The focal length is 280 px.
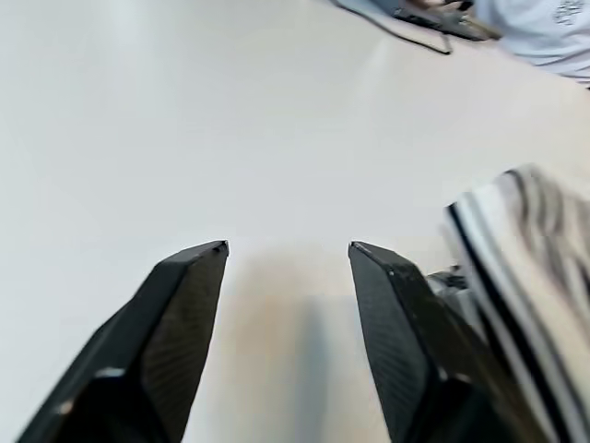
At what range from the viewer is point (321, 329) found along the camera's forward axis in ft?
0.373

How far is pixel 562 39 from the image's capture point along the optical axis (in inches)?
27.03

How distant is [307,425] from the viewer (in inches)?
3.72

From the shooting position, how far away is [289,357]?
0.105 meters

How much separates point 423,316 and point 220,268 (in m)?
0.061

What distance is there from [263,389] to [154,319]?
0.180ft

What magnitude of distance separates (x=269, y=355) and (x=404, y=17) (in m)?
0.601

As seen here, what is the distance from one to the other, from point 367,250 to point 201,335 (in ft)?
0.176

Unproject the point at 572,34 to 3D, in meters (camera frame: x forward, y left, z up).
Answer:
(0.674, -0.691, 0.508)

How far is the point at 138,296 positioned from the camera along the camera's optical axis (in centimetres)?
6.1

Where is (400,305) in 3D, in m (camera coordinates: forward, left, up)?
(0.061, -0.023, -0.015)

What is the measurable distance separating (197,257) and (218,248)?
14 millimetres

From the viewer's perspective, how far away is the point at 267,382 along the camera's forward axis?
9.7 centimetres

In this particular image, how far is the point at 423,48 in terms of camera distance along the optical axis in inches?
15.75

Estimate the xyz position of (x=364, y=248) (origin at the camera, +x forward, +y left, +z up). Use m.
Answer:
(0.087, -0.021, -0.004)

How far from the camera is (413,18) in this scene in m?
0.485

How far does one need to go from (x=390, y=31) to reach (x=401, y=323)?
1.558 feet

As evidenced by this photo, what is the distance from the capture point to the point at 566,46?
27.10 inches
